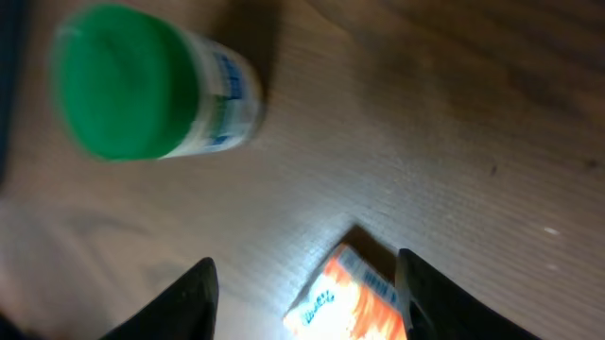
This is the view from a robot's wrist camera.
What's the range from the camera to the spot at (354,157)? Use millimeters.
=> ~184 millimeters
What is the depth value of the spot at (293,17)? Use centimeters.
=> ~19 centimeters
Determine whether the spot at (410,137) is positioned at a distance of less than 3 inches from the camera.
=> Nope
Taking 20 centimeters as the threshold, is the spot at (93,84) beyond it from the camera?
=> Nope
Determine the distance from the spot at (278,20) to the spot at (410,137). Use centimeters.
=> ~11 centimeters
